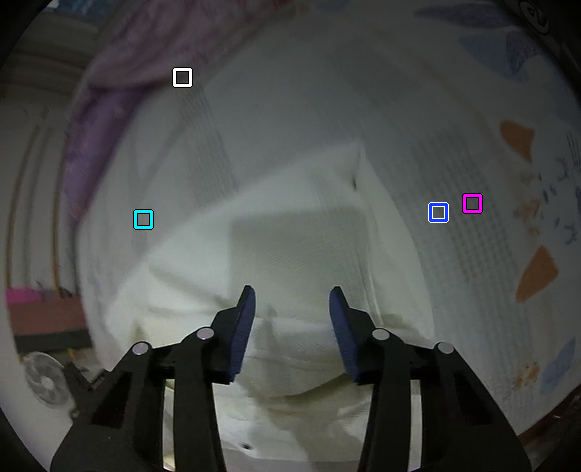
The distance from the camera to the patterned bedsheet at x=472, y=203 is 129 mm.
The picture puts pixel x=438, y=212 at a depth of 143 mm.
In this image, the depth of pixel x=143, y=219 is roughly 319 mm.
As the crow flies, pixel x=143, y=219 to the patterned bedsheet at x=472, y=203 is 430 mm.
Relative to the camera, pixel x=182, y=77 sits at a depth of 310 mm.
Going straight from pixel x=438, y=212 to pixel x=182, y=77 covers 456 mm.
